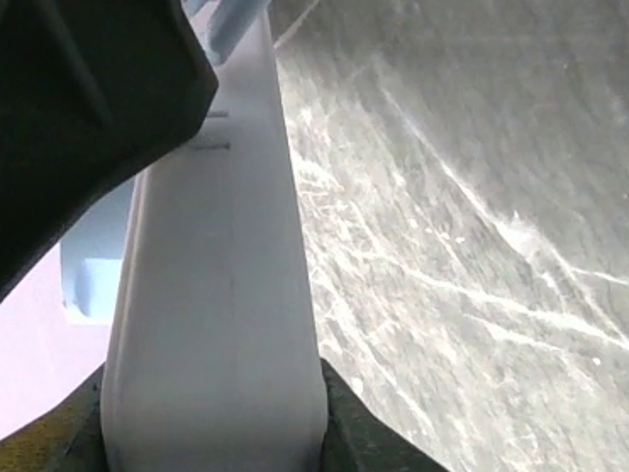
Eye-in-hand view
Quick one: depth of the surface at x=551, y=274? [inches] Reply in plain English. The surface at x=551, y=274 appears at a camera distance of 9.4 in.
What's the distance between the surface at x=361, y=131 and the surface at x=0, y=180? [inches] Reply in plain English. The distance separating the surface at x=361, y=131 and the surface at x=0, y=180 is roughly 9.0 in.
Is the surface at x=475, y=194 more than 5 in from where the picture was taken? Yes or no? Yes.
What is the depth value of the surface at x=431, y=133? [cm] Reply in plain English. From the viewpoint of this photo, the surface at x=431, y=133 is 27.1 cm away.
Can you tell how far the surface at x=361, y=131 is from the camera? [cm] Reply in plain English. Measured from the camera, the surface at x=361, y=131 is 31.5 cm away.
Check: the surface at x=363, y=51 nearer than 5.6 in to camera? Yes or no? No.
